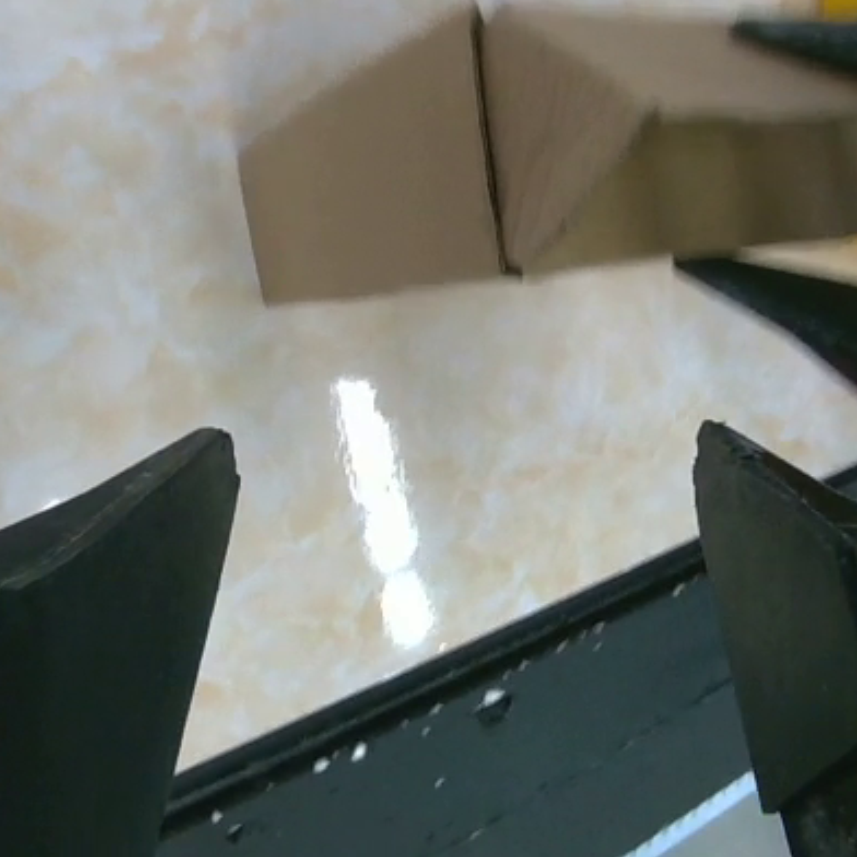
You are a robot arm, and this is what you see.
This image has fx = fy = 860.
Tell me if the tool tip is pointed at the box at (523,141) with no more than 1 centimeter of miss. No.
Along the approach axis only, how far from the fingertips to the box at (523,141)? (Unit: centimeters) 6.6 centimeters.
